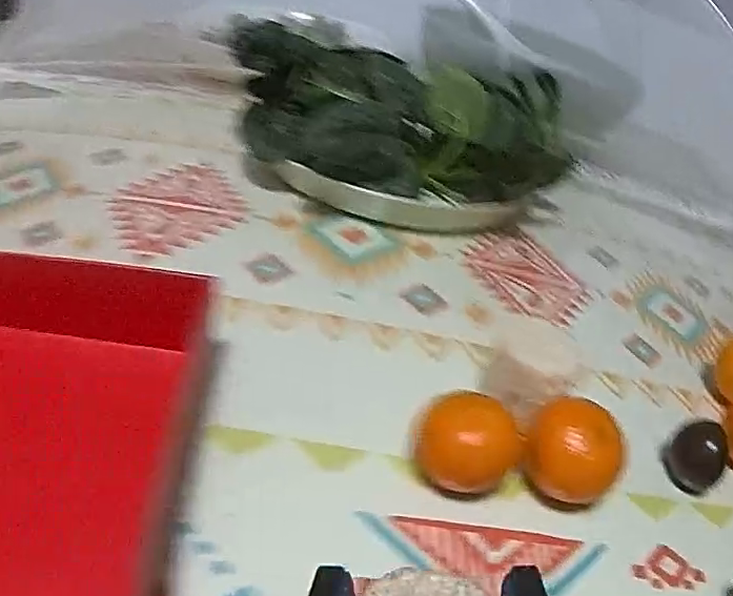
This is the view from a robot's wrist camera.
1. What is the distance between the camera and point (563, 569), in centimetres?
It's about 18.6 cm away.
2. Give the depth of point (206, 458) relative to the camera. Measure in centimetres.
19.6 cm, roughly.
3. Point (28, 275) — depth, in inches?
Approximately 8.2 in.
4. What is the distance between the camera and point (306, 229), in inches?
It's 12.7 in away.
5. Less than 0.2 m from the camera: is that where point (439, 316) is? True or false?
false
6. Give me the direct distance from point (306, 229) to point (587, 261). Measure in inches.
6.5 in
